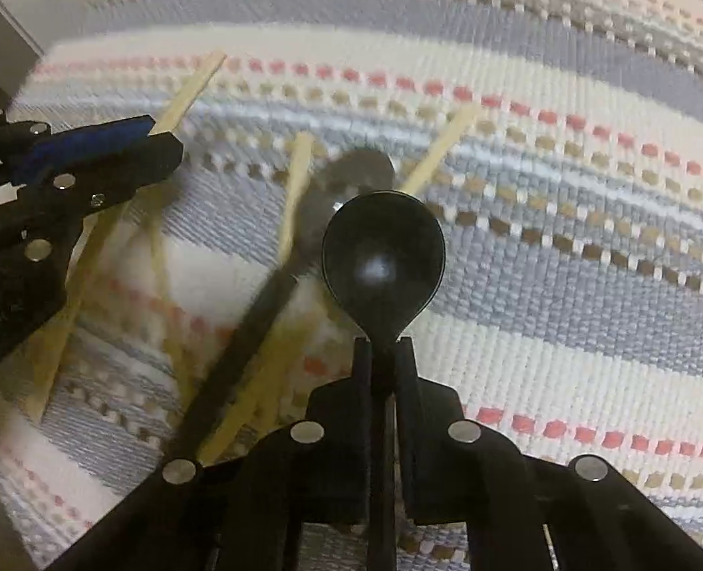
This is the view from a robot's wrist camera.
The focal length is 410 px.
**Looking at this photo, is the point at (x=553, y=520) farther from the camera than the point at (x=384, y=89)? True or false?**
False.

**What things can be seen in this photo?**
Dark spoons, thin pale sticks, striped woven cloth, black jointed grippers

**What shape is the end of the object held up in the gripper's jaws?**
It is a rounded, shallow bowl shape that narrows towards the handle.

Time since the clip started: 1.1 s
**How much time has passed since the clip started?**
1.1 s

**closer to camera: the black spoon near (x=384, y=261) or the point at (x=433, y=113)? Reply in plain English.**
Of the black spoon near (x=384, y=261) and the point at (x=433, y=113), the shallower in depth is the black spoon near (x=384, y=261).

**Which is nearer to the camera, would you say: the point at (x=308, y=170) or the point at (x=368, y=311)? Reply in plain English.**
Looking at the point at (x=308, y=170) and the point at (x=368, y=311), what sits nearer the lens is the point at (x=368, y=311).

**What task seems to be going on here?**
Picking up or moving a spoon

